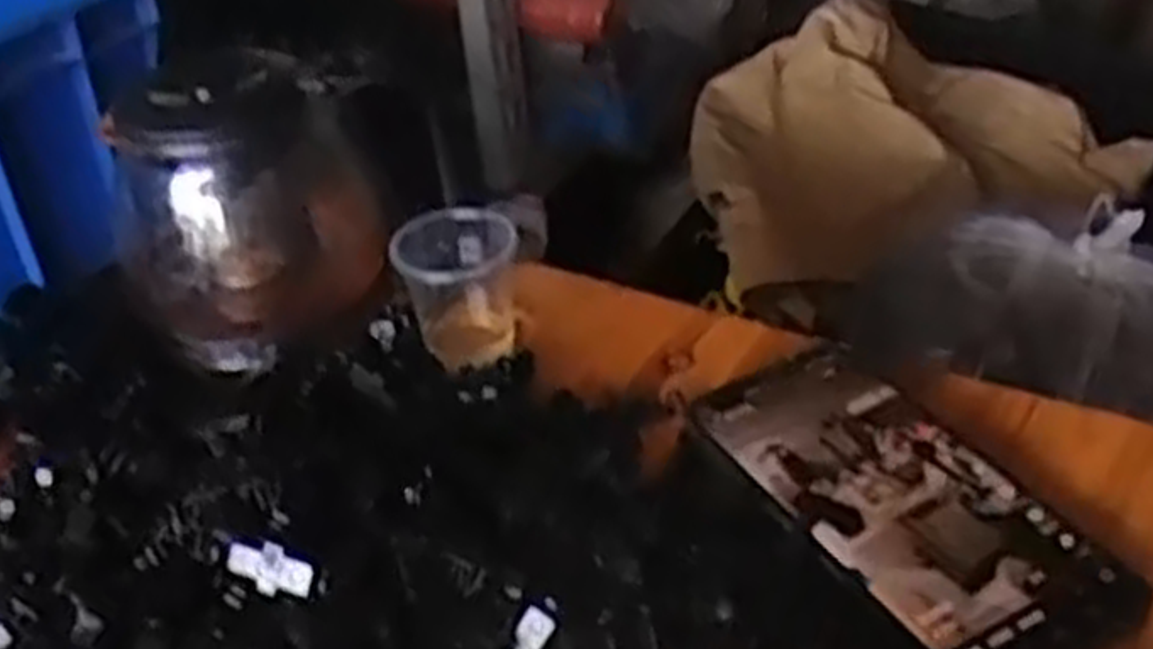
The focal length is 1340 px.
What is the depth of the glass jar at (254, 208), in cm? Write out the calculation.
Opposite edges: (116, 196), (443, 196)
Actual size ≈ 13.4 cm
Apparent size = 443 - 116 = 327 px
Distance from the camera = focal length * actual size / apparent size = 1340 * 13.4 / 327 = 54.9 cm
